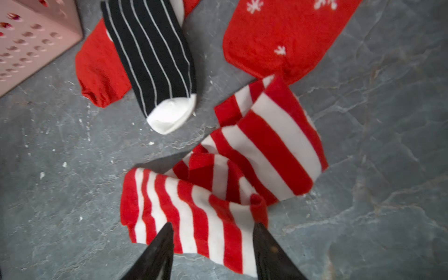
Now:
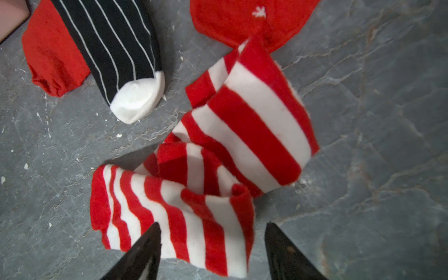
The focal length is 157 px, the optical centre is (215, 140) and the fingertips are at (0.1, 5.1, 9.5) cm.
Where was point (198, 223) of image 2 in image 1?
[219, 224]
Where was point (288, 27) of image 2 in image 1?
[304, 64]
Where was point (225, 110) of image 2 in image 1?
[252, 131]
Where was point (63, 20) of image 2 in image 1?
[115, 46]
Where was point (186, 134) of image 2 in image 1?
[214, 147]
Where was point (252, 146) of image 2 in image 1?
[272, 160]
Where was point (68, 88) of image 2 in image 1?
[111, 100]
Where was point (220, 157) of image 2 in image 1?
[242, 169]
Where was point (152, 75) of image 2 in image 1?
[185, 95]
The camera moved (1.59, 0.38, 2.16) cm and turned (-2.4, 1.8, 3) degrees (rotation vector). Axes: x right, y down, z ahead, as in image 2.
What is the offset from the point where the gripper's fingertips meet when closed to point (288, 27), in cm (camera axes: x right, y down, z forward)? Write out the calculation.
In image 1: (304, 64)
Lens distortion: small, but non-square pixels can throw off triangulation
Depth ≈ 10.0 cm
Right of the camera ≈ 4.6 cm
Down from the camera ≈ -6.7 cm
Offset = (right, down, depth) - fingertips = (4.6, -6.7, 10.0) - (0.1, 5.1, 9.5) = (4.5, -11.8, 0.5) cm
Between the fingers? no
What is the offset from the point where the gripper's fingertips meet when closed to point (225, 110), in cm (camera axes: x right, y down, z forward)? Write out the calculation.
In image 1: (252, 131)
Lens distortion: small
Corrected for the turn = (252, 131) rotated by (2.4, -1.8, -3) degrees = (246, 123)
Shift in x = 246 - 225 = 21 px
Pixels from centre = 246 - 215 = 31 px
Depth = (focal length · move right - pixels from centre · move ahead) / shift = (157 · 1.59 - 31 · 2.16) / 21 = (249.63 - 66.96) / 21 = 182.67 / 21 = 8.7 cm
Right of the camera ≈ 0.6 cm
Down from the camera ≈ -1.5 cm
Offset = (right, down, depth) - fingertips = (0.6, -1.5, 8.7) - (0.1, 5.1, 9.5) = (0.5, -6.6, -0.8) cm
Between the fingers? no
